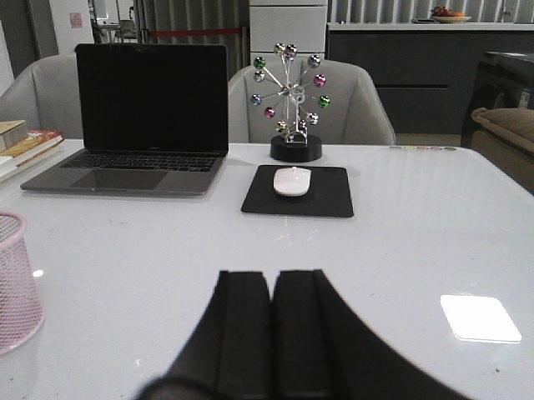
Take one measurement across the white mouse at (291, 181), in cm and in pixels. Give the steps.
Real size ≈ 5.5 cm
Endpoints: (274, 181), (309, 181)
Size in the image = 309 − 274 = 35 px
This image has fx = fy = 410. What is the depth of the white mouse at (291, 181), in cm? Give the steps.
Depth = focal length × real size ÷ size in the image = 410 × 5.5 ÷ 35 = 64.4 cm
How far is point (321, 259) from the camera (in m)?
0.48
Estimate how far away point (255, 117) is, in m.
1.03
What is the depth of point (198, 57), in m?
0.79
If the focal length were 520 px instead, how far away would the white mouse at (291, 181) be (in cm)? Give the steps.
Depth = focal length × real size ÷ size in the image = 520 × 5.5 ÷ 35 = 81.7 cm
